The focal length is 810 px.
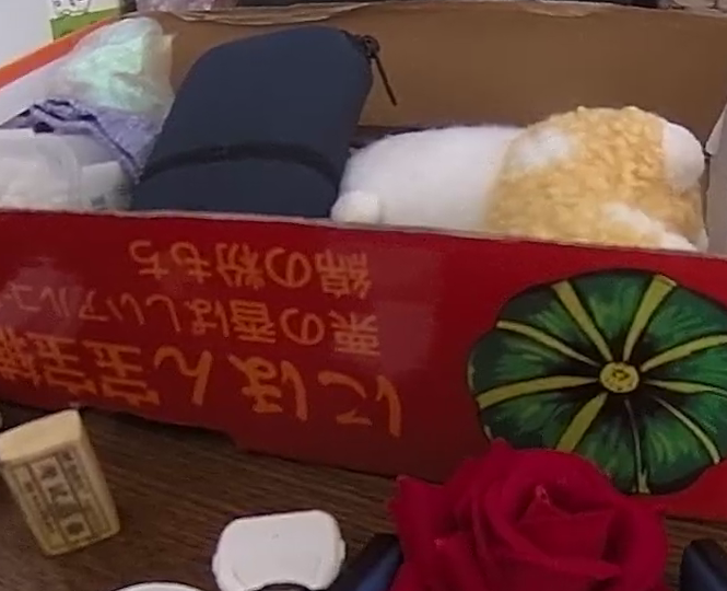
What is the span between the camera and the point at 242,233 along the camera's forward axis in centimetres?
16.9

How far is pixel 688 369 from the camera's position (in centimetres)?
14.9

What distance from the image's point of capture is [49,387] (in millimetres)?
229

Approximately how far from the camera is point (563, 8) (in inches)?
13.37

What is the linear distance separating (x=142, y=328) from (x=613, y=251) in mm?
116

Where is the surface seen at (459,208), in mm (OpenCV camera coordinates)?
(27, -25, 229)

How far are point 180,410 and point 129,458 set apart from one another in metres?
0.02

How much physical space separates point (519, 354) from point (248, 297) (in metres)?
0.06

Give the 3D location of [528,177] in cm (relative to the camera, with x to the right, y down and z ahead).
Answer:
(4.3, -3.2, 21.2)

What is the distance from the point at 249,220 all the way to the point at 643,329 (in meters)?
0.08

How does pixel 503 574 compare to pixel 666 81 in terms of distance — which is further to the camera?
pixel 666 81

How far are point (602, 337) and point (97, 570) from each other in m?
0.13

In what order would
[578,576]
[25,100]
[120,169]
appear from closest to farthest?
[578,576], [120,169], [25,100]

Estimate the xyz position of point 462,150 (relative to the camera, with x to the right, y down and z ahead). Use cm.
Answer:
(2.8, -4.3, 23.7)

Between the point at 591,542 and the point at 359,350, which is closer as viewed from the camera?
the point at 591,542

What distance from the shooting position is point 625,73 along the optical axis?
1.123ft

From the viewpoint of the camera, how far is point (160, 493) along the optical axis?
0.670 ft

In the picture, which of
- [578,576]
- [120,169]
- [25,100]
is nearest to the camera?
[578,576]

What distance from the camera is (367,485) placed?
196mm

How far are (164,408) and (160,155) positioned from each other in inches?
3.45

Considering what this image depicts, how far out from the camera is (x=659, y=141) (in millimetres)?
211

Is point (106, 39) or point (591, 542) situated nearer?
point (591, 542)

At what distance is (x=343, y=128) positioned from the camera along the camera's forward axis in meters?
0.26
